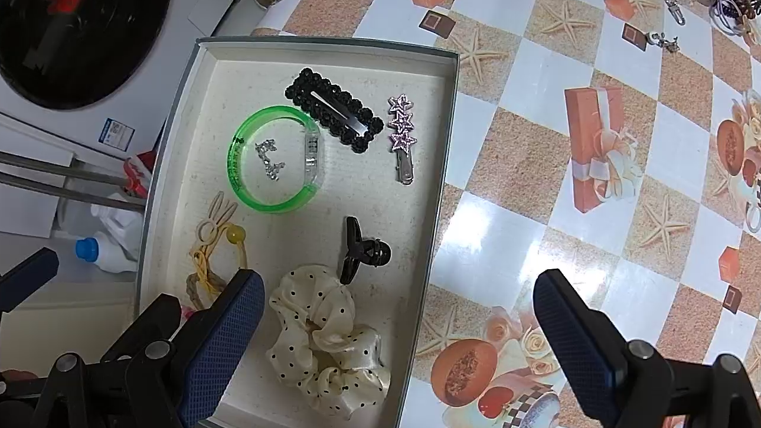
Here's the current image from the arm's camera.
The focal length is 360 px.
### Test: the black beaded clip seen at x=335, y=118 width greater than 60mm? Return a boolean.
False

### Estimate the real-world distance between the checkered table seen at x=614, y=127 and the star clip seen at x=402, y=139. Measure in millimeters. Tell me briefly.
160mm

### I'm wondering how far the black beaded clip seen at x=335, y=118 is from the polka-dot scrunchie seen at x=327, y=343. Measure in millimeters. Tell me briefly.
About 147mm, straight-line.

